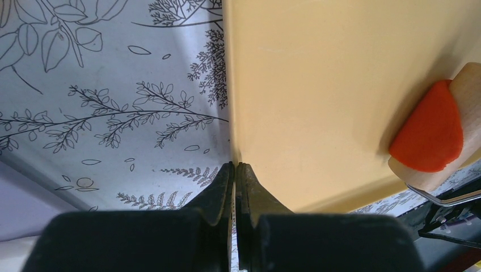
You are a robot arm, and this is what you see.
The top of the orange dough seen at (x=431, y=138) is 0.043 meters above the table.
